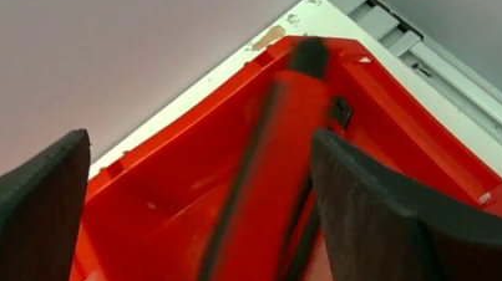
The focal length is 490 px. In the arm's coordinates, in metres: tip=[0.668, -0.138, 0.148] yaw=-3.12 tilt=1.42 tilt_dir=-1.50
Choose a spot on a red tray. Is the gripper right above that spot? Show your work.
Red tray: pixel (152, 208)
Going straight down, the gripper lands at: (260, 221)
Gap right in the image ≈ -0.064 m
Gap up in the image ≈ 0.018 m
Image right, in the arm's axes = (cos(yaw), sin(yaw)) = (cos(-3.12), sin(-3.12)) = (-1.000, -0.022)
Image up, in the arm's axes = (-sin(yaw), cos(yaw)) = (0.022, -1.000)
Move = gap right × image right + gap up × image up = -0.064 × (-1.000, -0.022) + 0.018 × (0.022, -1.000) = (0.064, -0.017) m
Goal = tip + move = (0.668, -0.138) + (0.064, -0.017) = (0.732, -0.155) m
Distance to move = √(0.064² + (-0.017)²) = 0.066 m
Lined up (within 0.02 m)? 0.066 ≥ 0.02, so no
